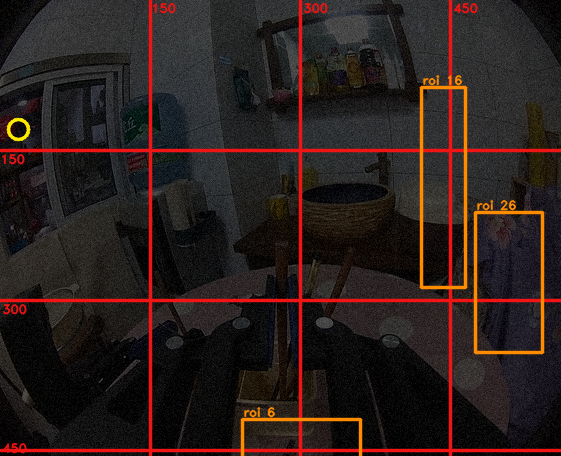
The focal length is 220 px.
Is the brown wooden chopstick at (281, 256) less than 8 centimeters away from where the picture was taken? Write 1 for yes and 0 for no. 0
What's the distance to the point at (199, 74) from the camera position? Roughly 68 centimeters.
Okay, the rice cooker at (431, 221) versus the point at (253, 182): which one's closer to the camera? That would be the rice cooker at (431, 221).
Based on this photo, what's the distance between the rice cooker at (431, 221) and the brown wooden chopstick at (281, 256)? Around 50 centimeters, point to point.
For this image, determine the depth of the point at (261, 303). The camera is 9 centimeters from the point at (261, 303).
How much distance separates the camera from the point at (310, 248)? Maybe 70 centimeters.
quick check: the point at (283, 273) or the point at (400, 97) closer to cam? The point at (283, 273) is nearer.
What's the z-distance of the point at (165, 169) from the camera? The camera is 73 centimeters from the point at (165, 169).
